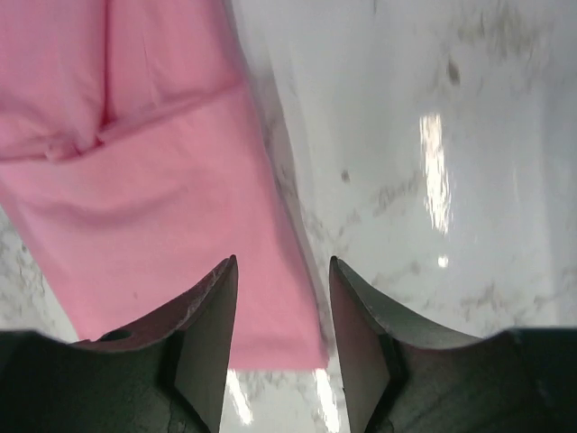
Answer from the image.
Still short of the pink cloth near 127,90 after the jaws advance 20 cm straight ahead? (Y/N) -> N
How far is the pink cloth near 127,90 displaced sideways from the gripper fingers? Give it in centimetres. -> 10.2 cm to the left
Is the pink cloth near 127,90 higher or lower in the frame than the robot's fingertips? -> higher
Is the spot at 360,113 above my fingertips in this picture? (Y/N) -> Y
